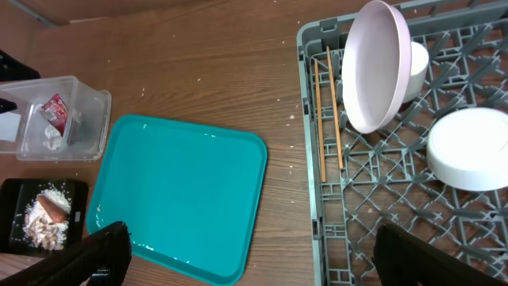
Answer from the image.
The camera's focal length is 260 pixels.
For alignment with the cup, how should the TCP move across and up or down in its own frame? 22.9 cm right, then 1.1 cm up.
Tool tip moves 10 cm along its heading. Still short of the plate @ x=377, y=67 afterwards? True or false? True.
Do we move right or left to line up with the bowl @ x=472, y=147? Right.
The chopsticks — how far ahead of the fingertips along the approach axis? 38.5 cm.
